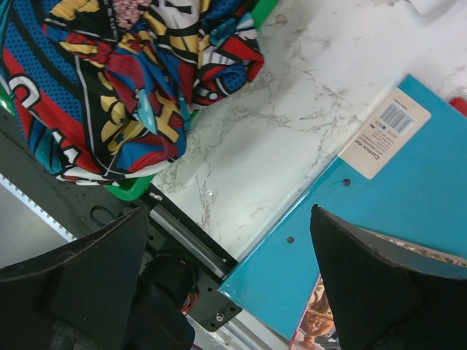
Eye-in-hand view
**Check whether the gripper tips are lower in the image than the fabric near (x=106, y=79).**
Yes.

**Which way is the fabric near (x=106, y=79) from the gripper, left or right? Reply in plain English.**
In this image, the fabric sits on the gripper's left.

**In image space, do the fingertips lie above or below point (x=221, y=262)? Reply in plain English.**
The fingertips appear above point (x=221, y=262) in the image.

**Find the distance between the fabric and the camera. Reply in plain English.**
Looking through the camera, the fabric is about 22.1 cm away.

